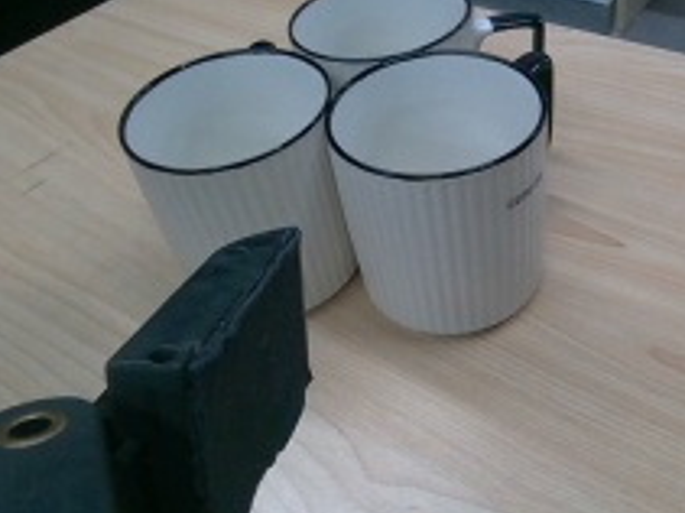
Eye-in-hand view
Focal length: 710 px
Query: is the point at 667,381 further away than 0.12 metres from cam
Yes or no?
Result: Yes.
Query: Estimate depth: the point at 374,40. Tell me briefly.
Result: I'd estimate 0.365 metres.
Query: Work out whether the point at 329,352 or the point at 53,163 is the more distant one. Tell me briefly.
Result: The point at 53,163 is further.
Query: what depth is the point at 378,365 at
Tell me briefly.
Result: I'd say 0.310 metres.
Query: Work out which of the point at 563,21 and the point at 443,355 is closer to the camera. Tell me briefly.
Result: That's the point at 443,355.
